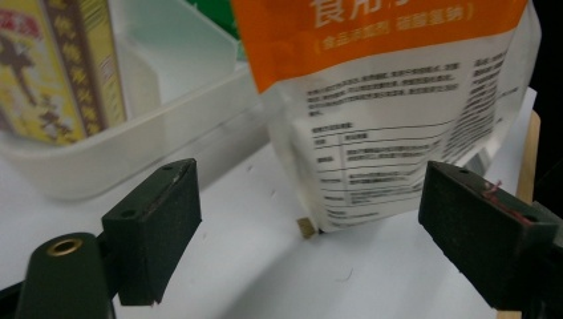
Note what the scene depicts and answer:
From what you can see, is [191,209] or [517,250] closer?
[517,250]

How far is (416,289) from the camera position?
17.6 cm

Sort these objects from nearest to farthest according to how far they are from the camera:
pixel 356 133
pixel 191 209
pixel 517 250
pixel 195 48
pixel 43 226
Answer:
pixel 517 250
pixel 191 209
pixel 356 133
pixel 43 226
pixel 195 48

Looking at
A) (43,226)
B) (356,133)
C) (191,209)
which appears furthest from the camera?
(43,226)

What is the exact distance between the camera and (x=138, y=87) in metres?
0.207

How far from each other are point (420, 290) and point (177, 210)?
0.164 metres

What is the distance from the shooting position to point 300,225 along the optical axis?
178 millimetres

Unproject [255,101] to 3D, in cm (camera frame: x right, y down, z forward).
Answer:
(-2.1, -4.6, 22.6)

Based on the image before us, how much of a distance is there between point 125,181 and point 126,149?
38 millimetres

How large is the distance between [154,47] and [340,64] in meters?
0.162

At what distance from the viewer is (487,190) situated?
72mm

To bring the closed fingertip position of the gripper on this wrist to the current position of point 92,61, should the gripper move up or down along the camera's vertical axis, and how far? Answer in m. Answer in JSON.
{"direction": "up", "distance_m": 0.049}

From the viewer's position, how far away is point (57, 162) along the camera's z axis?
0.111 m

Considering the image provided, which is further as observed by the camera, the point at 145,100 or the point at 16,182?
the point at 145,100

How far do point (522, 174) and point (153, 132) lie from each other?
0.321 meters

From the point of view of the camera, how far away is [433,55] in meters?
0.104

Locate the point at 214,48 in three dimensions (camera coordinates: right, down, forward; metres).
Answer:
(-0.041, -0.067, 0.174)

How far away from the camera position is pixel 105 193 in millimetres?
159

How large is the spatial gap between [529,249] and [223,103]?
0.523 ft

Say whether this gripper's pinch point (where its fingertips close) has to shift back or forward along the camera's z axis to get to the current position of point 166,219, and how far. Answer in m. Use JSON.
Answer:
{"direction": "back", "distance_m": 0.042}

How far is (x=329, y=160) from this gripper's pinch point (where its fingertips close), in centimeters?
2.0

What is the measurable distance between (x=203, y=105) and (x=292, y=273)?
0.348ft

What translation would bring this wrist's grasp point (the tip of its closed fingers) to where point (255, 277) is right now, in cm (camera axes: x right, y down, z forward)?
(-2.4, 5.5, 4.0)

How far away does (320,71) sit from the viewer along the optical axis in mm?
106

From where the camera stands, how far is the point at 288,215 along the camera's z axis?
0.594 feet

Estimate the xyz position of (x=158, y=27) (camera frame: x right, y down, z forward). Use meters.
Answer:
(-0.084, -0.091, 0.196)

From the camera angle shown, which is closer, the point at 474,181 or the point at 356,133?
the point at 474,181
